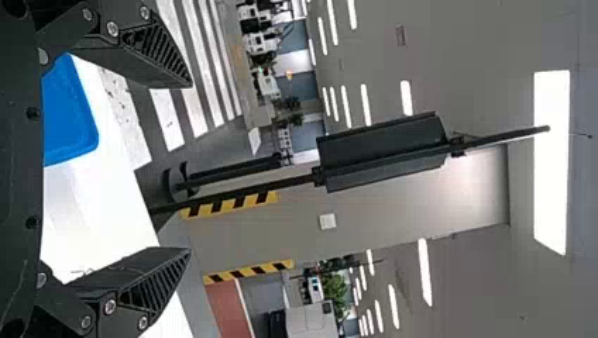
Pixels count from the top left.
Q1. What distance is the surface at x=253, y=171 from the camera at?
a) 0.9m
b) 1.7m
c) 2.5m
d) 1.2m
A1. c)

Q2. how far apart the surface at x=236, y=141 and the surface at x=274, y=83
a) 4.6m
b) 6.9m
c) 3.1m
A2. a)

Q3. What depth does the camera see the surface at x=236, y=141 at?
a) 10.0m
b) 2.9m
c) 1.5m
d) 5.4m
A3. d)

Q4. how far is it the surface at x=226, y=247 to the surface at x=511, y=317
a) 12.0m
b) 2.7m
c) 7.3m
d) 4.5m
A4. b)

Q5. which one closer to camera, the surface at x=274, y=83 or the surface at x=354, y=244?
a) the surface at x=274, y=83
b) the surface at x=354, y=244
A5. b)

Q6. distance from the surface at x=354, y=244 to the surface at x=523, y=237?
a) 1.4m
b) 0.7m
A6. a)

